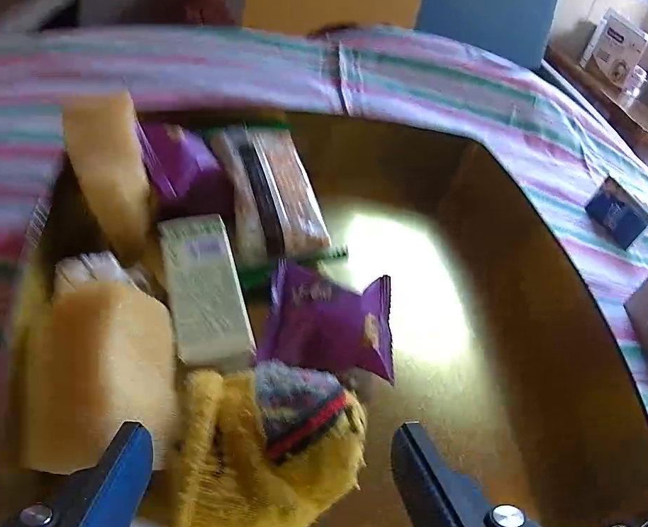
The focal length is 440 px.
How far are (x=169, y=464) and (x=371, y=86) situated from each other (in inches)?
16.85

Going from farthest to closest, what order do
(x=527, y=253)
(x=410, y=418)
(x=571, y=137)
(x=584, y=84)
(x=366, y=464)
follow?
(x=584, y=84) → (x=571, y=137) → (x=527, y=253) → (x=410, y=418) → (x=366, y=464)

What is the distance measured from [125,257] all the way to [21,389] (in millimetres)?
102

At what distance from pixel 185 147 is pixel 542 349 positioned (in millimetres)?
240

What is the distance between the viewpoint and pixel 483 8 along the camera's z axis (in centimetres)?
87.5

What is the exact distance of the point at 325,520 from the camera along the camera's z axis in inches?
6.25

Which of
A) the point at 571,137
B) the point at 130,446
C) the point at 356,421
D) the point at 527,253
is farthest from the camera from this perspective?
the point at 571,137

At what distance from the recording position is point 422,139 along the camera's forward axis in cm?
30.3

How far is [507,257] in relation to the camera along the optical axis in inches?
11.08

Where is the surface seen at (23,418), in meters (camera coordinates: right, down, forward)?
(-0.101, 0.050, 0.114)

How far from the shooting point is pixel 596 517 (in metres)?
0.178

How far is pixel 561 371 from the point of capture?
23.0 cm

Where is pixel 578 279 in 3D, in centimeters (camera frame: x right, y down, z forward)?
(14.9, 0.5, 22.3)

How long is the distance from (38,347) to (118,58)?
36.8cm

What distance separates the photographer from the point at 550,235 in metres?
0.245

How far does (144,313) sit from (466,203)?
25.6 centimetres

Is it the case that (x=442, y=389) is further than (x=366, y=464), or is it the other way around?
(x=442, y=389)

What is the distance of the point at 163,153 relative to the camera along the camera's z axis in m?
0.212

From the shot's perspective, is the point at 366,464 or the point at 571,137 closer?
the point at 366,464

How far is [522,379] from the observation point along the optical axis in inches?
9.27

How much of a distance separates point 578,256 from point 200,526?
1.234ft

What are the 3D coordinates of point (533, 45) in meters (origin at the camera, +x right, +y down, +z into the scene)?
(0.555, -0.574, 0.939)

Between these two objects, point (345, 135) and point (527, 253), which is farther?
point (345, 135)
